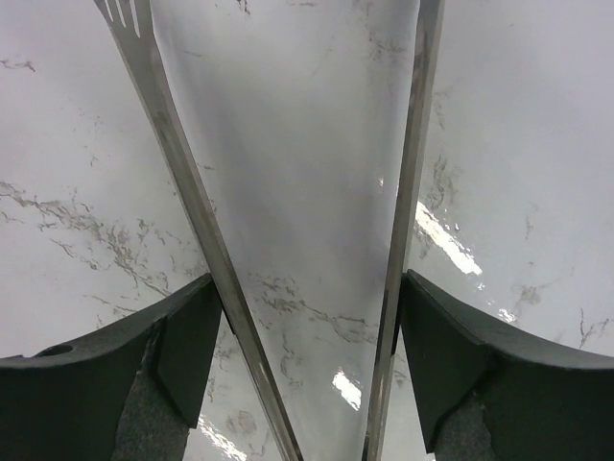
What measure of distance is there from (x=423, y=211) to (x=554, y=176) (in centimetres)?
5.2

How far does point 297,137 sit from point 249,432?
12.9cm

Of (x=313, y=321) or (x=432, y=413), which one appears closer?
(x=432, y=413)

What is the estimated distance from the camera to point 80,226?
153 millimetres

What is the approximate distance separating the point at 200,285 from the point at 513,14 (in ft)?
0.48

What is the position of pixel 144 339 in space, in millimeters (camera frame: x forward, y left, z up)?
(83, 37, -24)

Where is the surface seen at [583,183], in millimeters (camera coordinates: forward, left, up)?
(145, -106, 19)

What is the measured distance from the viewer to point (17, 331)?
0.16m

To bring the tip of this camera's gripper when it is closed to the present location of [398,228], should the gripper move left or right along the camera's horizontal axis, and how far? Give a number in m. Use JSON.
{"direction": "right", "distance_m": 0.036}

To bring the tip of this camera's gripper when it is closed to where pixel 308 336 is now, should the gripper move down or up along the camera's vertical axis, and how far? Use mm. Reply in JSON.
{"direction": "down", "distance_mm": 25}

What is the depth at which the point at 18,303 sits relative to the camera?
0.16 metres

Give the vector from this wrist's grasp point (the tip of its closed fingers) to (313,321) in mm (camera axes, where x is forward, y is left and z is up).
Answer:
(8, -2, -18)

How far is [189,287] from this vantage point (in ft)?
0.40

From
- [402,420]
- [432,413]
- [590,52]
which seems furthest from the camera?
[402,420]

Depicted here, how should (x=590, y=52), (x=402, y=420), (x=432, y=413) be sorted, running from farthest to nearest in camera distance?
(x=402, y=420) → (x=590, y=52) → (x=432, y=413)

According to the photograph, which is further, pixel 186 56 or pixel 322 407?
pixel 322 407

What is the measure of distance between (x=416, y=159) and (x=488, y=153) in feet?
0.09

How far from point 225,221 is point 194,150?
0.099ft

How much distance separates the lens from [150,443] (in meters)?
0.08

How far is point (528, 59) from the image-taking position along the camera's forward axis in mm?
139

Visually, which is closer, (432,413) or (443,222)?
(432,413)

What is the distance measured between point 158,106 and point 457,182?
120 millimetres

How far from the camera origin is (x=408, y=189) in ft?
0.48

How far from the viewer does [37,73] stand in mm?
144

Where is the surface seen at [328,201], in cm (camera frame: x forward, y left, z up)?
(14.9, -0.6, 1.2)

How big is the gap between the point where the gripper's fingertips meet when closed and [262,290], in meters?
0.02

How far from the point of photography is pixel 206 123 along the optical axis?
0.14 m
